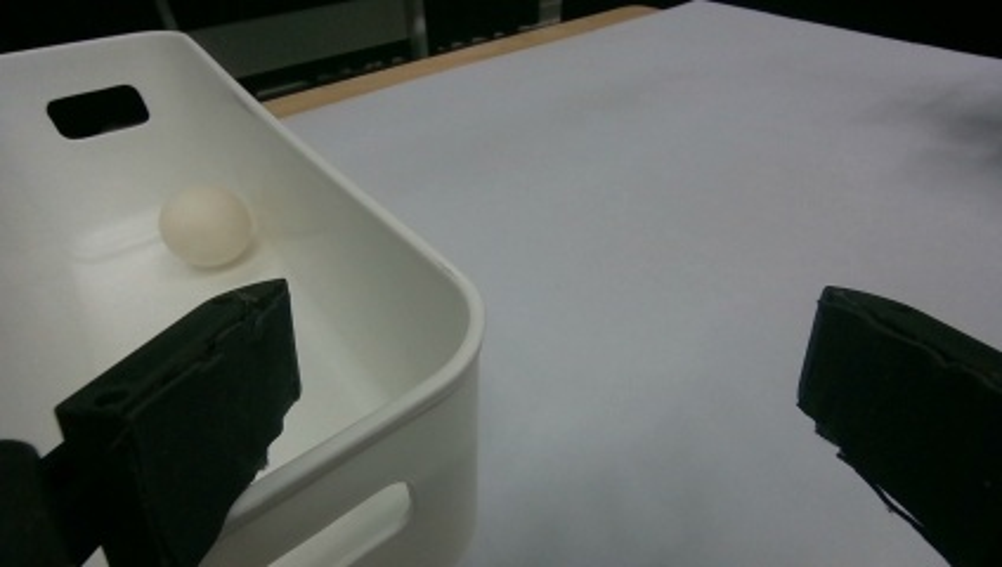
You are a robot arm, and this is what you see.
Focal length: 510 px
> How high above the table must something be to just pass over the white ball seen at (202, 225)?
3.0 cm
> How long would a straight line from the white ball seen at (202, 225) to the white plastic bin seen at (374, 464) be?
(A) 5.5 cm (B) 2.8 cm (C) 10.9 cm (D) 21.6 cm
(D) 21.6 cm
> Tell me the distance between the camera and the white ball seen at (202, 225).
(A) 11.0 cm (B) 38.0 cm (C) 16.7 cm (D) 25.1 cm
(D) 25.1 cm
